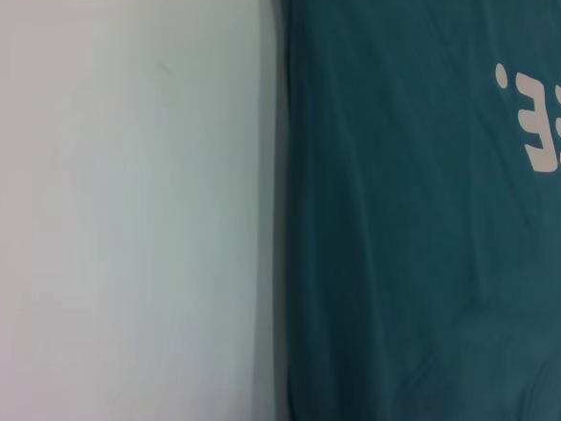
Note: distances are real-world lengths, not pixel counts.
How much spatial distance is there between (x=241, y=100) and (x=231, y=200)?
37 millimetres

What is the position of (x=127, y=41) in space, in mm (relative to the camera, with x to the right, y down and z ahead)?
(-48, -53, 184)

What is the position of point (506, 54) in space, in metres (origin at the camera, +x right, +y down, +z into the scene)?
(0.122, -0.084, 0.320)

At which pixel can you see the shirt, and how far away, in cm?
(418,255), 24.5 cm

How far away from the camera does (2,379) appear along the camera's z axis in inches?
5.73

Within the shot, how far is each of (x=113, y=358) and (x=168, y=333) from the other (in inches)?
0.71

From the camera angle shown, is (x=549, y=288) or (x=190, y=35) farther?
(x=549, y=288)

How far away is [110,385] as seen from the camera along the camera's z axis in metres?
0.162

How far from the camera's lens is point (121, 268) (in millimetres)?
170

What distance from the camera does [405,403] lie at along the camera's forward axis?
22.9cm

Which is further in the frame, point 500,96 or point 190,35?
point 500,96

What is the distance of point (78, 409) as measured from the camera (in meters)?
0.156

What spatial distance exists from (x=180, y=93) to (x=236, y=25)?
0.039m

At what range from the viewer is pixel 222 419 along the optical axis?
0.182m

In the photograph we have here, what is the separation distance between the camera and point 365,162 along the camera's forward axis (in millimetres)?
229

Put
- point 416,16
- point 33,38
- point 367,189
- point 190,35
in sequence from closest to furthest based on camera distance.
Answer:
point 33,38
point 190,35
point 367,189
point 416,16

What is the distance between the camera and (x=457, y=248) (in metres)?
0.263

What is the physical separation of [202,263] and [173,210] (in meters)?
0.020
